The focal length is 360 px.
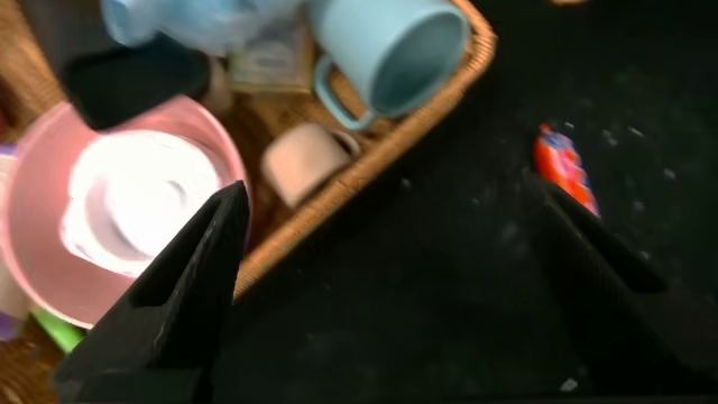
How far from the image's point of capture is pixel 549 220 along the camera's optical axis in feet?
0.317

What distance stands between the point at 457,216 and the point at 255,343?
0.190 metres

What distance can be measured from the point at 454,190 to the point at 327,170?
0.112 metres

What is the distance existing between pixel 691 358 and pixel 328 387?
263 millimetres

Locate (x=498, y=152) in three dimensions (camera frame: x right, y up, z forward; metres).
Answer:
(0.117, 0.039, 0.289)

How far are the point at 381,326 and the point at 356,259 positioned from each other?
0.181 feet

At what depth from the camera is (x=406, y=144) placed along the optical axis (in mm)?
292

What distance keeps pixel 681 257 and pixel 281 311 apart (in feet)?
1.025

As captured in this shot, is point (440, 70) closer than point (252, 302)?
Yes

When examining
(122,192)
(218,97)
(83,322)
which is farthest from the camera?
(218,97)

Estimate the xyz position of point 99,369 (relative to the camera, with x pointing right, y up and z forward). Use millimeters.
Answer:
(-43, -29, 61)

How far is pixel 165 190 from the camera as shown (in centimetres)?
24.4

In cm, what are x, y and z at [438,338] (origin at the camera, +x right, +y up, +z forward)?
(6.7, -10.6, 27.9)

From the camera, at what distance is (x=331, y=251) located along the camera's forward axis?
0.291 meters

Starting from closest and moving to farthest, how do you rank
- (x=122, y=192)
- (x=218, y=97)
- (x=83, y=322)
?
1. (x=83, y=322)
2. (x=122, y=192)
3. (x=218, y=97)

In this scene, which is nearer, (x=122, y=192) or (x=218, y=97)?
(x=122, y=192)

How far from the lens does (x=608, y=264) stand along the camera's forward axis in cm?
8.2

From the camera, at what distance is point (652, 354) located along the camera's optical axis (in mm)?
66

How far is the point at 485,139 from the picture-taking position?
0.291 m

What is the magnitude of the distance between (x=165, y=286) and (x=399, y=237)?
0.223 meters

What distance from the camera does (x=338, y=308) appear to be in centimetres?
28.6

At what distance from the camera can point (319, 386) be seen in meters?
0.282

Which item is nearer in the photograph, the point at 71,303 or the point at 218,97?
the point at 71,303
